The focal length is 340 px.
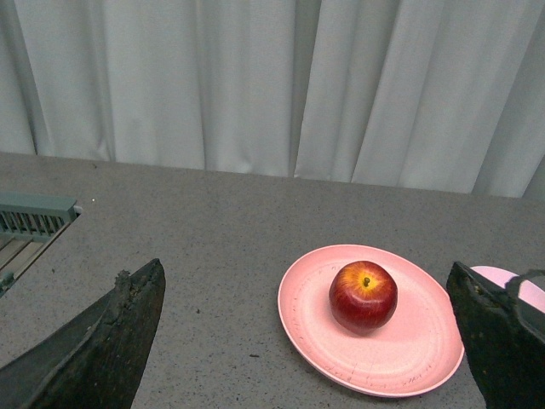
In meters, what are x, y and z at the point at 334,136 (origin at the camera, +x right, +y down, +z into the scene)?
(0.126, -0.148, 0.689)

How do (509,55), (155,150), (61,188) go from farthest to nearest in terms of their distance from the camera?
(155,150) → (61,188) → (509,55)

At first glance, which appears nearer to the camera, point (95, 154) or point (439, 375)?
point (439, 375)

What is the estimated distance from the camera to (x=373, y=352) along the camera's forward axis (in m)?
0.394

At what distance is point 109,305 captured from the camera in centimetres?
7.7

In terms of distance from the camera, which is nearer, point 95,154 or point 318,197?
point 318,197

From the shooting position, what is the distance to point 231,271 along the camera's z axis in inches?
19.51

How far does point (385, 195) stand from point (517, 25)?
35.9 centimetres

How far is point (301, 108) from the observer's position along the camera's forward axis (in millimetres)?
674

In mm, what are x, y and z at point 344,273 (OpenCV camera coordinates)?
(86, 75, 401)

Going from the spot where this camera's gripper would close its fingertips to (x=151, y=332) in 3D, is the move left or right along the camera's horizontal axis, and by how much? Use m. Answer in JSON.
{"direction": "left", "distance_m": 0.042}

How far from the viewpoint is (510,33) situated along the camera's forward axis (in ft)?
1.871

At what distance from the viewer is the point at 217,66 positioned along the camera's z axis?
2.083ft

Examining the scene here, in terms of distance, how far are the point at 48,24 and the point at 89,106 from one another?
0.507 feet

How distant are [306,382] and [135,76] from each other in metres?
0.607

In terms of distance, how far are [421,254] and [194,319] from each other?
37.4 centimetres

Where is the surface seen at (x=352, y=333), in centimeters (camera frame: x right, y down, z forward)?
(9.8, 15.0, 41.2)

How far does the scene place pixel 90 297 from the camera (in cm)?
44.0

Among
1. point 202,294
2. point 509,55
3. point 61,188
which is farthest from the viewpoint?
point 61,188

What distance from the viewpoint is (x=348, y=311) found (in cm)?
38.0

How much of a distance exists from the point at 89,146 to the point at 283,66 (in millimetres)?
463

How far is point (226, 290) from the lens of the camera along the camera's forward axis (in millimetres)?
465

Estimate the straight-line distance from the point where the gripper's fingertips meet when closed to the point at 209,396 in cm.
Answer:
30.5

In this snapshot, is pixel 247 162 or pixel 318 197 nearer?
pixel 318 197

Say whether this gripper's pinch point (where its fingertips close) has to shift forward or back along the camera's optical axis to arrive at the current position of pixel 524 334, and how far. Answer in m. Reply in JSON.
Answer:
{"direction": "back", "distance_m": 0.031}

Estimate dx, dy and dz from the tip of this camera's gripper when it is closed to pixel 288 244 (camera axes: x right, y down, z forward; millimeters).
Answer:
(16, 39, 453)

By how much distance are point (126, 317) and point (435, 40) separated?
682 mm
